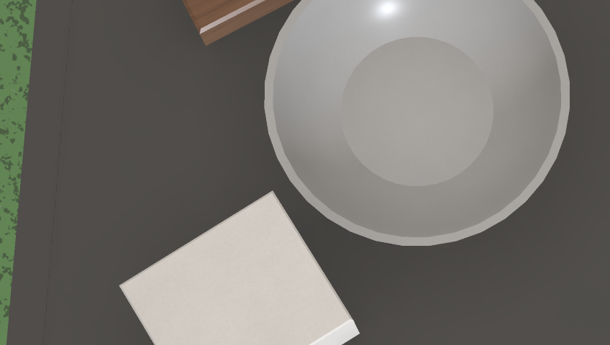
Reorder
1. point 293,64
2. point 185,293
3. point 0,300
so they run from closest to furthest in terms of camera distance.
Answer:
point 185,293, point 293,64, point 0,300

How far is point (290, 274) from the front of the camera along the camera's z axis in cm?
59.5

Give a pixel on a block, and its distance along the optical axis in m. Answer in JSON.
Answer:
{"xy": [241, 287], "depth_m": 0.595}

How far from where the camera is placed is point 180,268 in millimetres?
597

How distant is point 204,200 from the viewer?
659mm

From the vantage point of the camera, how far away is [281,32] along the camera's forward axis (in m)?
0.634

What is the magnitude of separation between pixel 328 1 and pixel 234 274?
11.0 centimetres

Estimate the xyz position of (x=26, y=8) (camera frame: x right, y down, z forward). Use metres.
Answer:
(-0.167, -0.099, 1.090)

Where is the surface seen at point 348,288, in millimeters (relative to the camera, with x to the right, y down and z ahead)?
(16, 42, 650)

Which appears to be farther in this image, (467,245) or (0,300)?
(0,300)

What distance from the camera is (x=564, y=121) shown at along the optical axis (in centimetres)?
62.2

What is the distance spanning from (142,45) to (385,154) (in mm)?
100

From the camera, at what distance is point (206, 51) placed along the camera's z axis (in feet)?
2.192

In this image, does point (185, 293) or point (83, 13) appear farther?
point (83, 13)

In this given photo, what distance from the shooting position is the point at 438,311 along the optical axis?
0.646m

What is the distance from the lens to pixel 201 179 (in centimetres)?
66.0

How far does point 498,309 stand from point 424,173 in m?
0.055

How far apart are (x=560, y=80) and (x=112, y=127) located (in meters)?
0.165
